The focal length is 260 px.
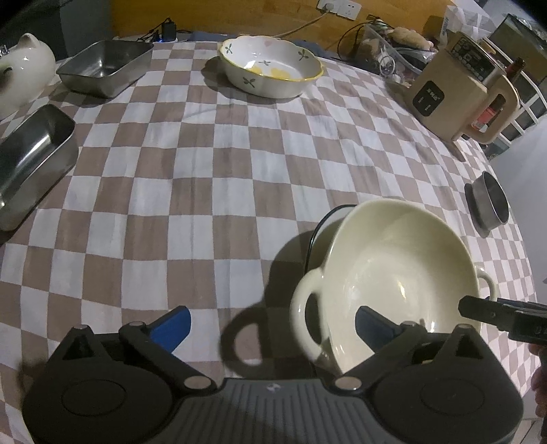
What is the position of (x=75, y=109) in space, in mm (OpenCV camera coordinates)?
(-264, -188, 225)

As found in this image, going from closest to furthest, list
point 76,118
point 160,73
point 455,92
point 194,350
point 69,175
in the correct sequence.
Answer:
1. point 194,350
2. point 69,175
3. point 76,118
4. point 160,73
5. point 455,92

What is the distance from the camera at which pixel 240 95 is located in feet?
0.953

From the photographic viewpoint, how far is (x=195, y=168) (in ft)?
0.764

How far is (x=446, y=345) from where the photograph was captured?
0.070 m

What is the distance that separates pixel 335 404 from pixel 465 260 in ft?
0.747

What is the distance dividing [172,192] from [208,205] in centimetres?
3.7

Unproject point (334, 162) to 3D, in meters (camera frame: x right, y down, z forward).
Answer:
(0.072, -0.103, 0.280)

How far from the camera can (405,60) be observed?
0.573 metres

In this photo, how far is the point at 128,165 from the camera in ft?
0.712

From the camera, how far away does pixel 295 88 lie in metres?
0.282

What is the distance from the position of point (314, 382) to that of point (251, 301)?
0.469 ft

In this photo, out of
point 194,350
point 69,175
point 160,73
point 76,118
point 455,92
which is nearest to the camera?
point 194,350

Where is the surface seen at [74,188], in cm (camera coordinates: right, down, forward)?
(-19.9, -6.2, 19.4)

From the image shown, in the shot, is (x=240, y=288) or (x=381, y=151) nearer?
(x=240, y=288)

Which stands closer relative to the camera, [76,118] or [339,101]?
[76,118]

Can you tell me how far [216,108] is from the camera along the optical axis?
27.1cm

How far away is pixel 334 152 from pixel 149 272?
0.242 meters

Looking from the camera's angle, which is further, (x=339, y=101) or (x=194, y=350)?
(x=339, y=101)

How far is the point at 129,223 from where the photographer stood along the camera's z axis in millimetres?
198

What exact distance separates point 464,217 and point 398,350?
0.366 m

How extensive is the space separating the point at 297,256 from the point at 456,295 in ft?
0.540

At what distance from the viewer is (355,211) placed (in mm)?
173
